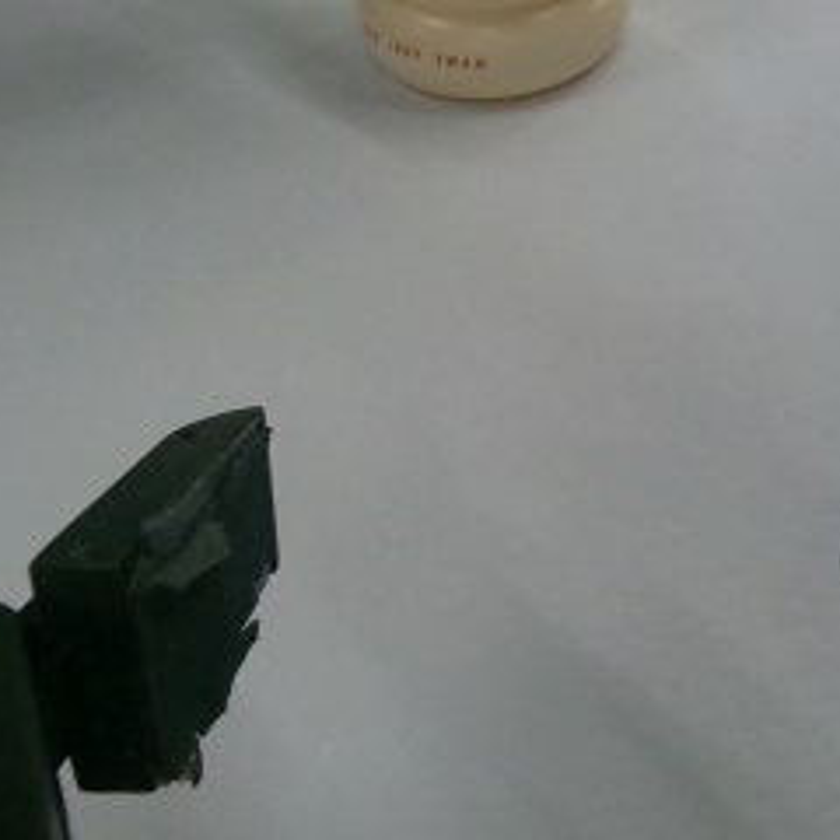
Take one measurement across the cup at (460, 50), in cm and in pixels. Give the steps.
Actual span ≈ 8.6 cm
Edge pixels: (372, 50), (614, 50)
Span in pixels = 614 - 372 = 242 px
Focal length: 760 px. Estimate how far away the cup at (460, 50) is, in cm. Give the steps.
Depth = focal length × actual span / span in pixels = 760 × 8.6 / 242 = 27.0 cm
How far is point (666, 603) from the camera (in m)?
0.17
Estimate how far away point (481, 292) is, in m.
0.22
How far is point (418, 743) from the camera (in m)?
0.15
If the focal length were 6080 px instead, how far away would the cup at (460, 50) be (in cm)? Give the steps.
Depth = focal length × actual span / span in pixels = 6080 × 8.6 / 242 = 216.1 cm
